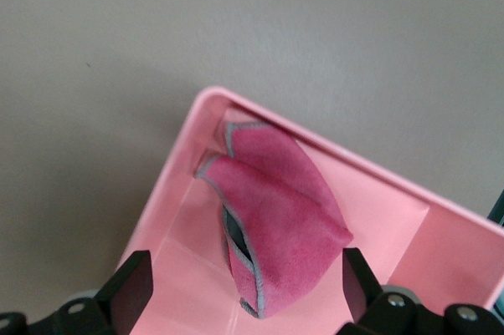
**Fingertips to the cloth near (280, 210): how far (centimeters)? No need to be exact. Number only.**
12

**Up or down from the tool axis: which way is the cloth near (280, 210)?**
down

